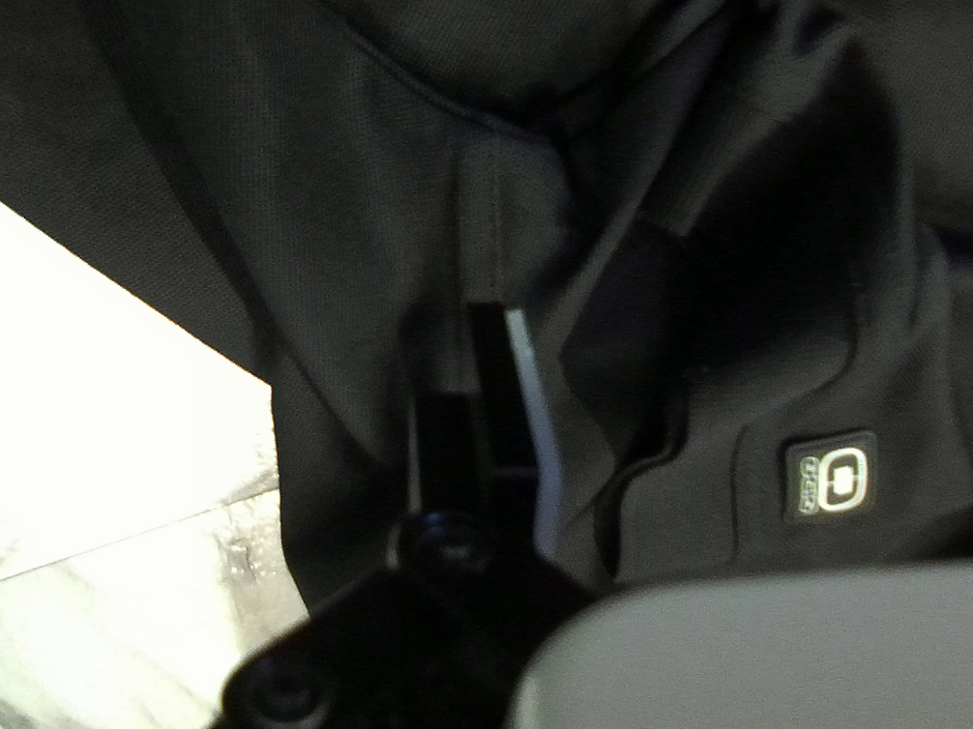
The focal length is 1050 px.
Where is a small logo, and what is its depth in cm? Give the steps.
Pixel: (825, 464)
Opposite edges: (786, 476), (875, 474)
Size in the image = sqrt((875 - 786)^2 + (476 - 474)^2) = 89 px
Real size: about 2.2 cm
Depth = focal length * real size / size in the image = 1050 * 2.2 / 89 = 26.0 cm
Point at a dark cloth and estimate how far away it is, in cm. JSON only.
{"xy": [786, 87], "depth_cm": 18.9}
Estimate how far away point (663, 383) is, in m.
0.211
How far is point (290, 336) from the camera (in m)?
0.206
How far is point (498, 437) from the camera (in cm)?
11.2
